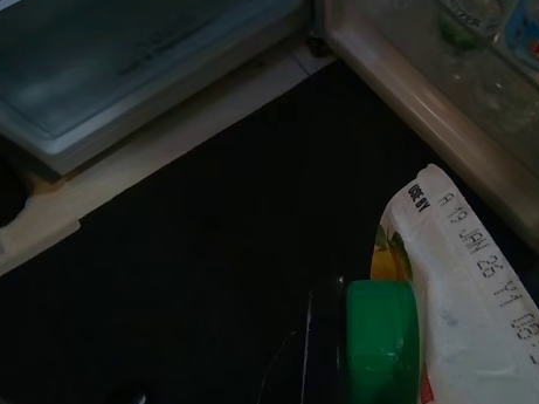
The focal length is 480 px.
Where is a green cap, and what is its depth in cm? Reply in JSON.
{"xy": [381, 308], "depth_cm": 8.5}
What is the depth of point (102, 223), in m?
0.735
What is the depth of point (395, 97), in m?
0.723
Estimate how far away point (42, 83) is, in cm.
61.7
